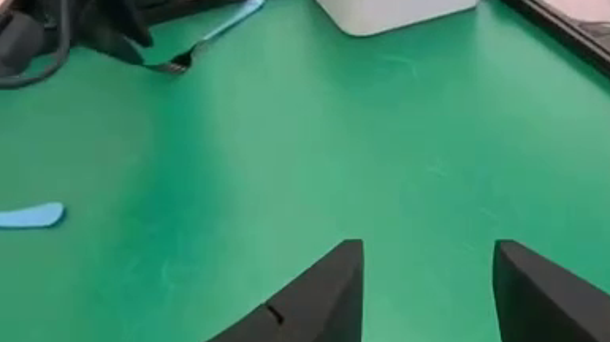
How far forward along the gripper's pointing direction does the blue handle located at (37, 217) sit relative to the gripper's fingertips? Use inches.
9.6 inches
Quick one: is the blue handle located at (37, 217) leftward of the tool tip?
Yes
